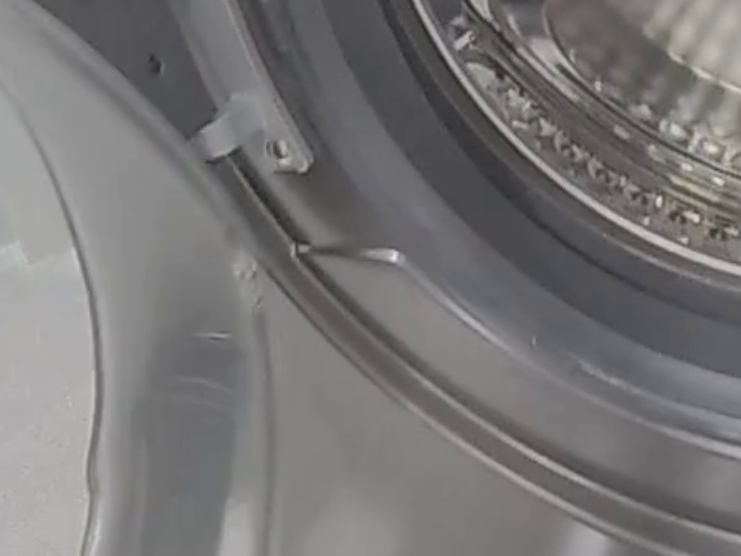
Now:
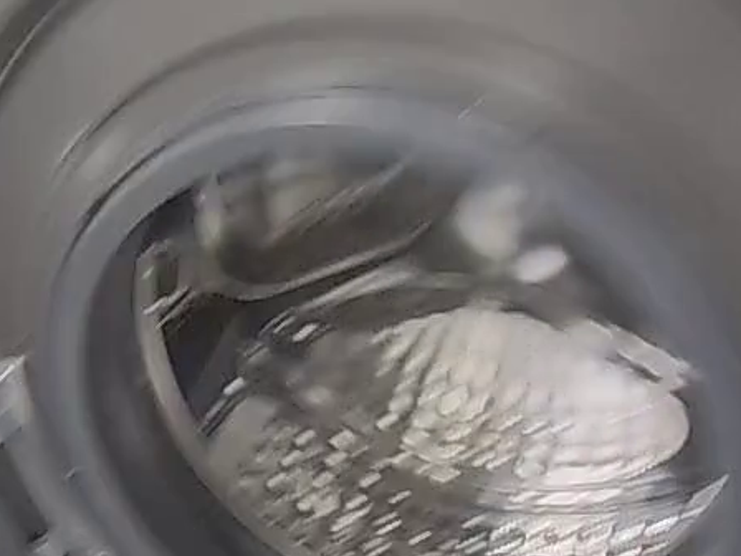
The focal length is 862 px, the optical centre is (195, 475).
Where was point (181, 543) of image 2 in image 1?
[415, 140]
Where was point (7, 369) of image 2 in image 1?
out of view
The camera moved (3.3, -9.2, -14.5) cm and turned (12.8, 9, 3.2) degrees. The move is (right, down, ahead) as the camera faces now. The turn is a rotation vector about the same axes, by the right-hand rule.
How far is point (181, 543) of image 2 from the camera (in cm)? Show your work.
In image 1: (415, 140)
Lens distortion: too large to triangulate
Depth by eye ≈ 47.1 cm
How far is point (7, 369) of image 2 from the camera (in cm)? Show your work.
In image 1: out of view, so can't triangulate
Depth by eye ≈ 41.9 cm
